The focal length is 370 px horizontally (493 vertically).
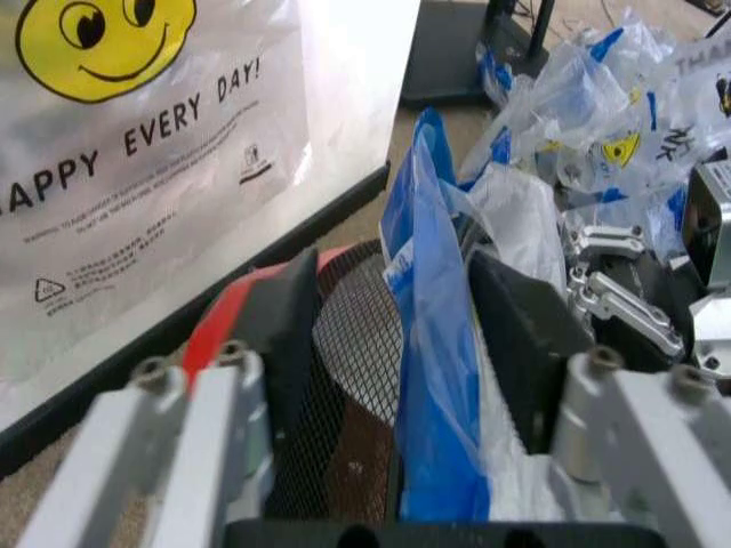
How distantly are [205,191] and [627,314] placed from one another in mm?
326

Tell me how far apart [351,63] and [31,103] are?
0.38m

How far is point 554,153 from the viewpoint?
2.501ft

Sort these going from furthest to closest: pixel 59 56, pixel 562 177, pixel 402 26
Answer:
pixel 562 177 → pixel 402 26 → pixel 59 56

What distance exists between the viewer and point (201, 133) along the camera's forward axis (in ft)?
1.00

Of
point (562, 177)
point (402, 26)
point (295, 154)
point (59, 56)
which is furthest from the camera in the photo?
point (562, 177)

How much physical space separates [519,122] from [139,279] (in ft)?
2.41

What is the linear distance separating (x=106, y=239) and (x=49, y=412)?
0.22m

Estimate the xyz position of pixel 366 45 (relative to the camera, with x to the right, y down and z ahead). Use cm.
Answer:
(0.3, -24.8, 52.6)

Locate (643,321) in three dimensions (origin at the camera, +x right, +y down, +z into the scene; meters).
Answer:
(0.163, 0.019, 0.214)

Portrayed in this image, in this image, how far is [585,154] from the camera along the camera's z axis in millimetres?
764

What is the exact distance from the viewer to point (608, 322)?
22.9 cm

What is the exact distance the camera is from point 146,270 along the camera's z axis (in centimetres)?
31.2

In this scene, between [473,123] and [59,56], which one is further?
[473,123]

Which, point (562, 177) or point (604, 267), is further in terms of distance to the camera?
point (562, 177)

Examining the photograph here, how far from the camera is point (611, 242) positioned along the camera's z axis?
0.790 feet

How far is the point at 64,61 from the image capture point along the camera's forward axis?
0.22 m

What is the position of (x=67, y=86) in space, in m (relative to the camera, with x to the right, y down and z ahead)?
(-0.180, -0.087, 0.223)

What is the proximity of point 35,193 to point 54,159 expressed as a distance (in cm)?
2.0

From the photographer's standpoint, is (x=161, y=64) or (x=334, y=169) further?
(x=334, y=169)

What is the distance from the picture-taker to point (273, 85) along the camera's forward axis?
0.35 metres

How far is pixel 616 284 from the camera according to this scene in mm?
224

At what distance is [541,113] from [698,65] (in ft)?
1.17
